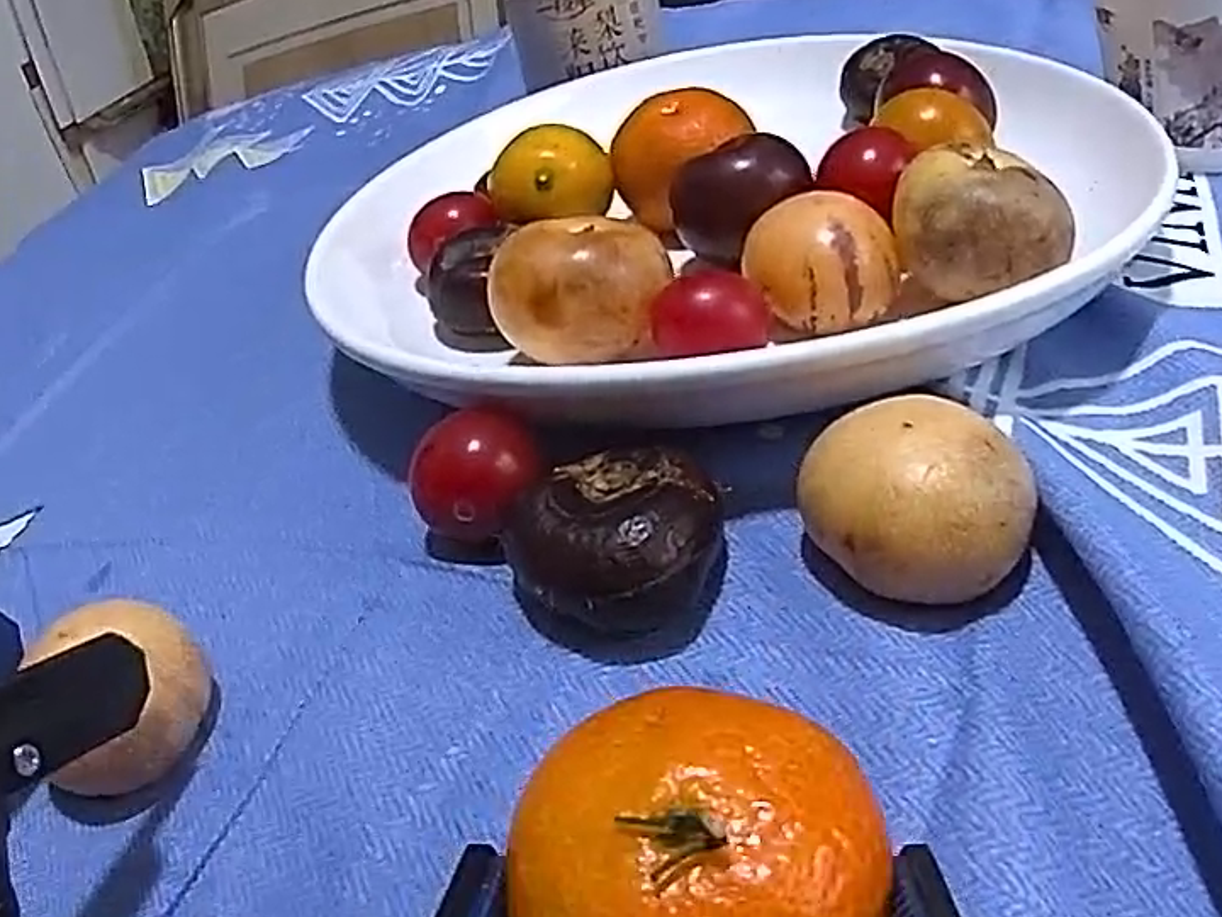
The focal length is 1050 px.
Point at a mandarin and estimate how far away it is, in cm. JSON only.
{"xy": [700, 863], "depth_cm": 10.2}
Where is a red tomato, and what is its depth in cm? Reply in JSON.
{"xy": [474, 457], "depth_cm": 21.2}
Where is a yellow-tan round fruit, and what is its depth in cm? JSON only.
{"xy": [182, 680], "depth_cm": 19.3}
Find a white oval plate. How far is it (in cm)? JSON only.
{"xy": [1078, 128], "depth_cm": 29.1}
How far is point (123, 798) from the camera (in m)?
0.193
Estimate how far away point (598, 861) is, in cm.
10.3
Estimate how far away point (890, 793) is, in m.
0.162
